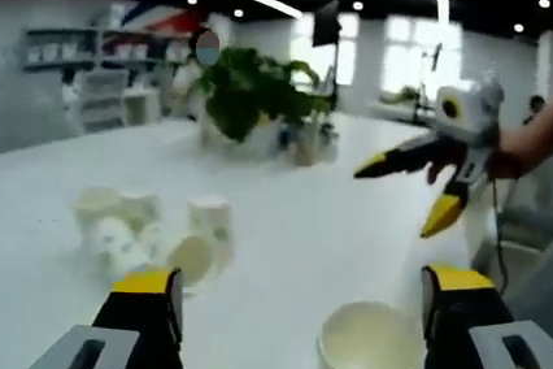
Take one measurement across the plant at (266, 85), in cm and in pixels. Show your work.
True size ≈ 30.1 cm
Opposite edges: (207, 102), (315, 72)
Size in pixels = sqrt((315 - 207)^2 + (102 - 72)^2) = 112 px
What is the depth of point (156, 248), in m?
0.253
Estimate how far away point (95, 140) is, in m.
0.784
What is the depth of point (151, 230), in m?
0.291
